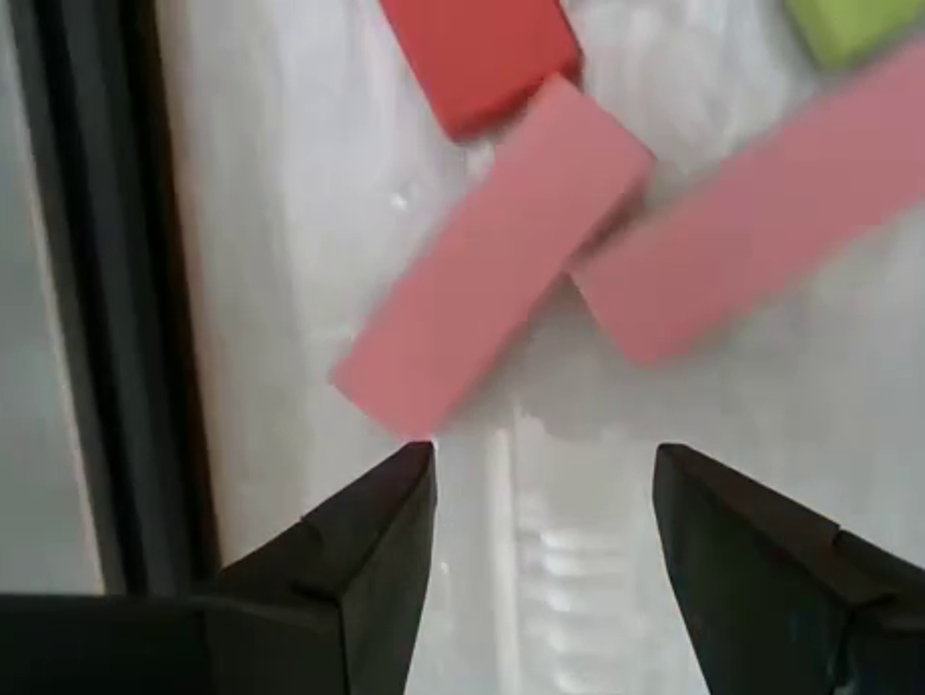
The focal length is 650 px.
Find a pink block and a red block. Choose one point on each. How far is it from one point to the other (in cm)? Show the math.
Pink block: pixel (867, 153), depth ≈ 11.5 cm
Red block: pixel (488, 47), depth ≈ 12.0 cm
Offset across the image ≈ 7.1 cm
Depth offset = 12.0 - 11.5 = 0.5 cm
Distance = √(offset across the image² + depth offset²) = √(7.1² + 0.5²) = 7.1 cm
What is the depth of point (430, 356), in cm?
13.3
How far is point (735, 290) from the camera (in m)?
0.123
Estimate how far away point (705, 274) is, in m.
0.123
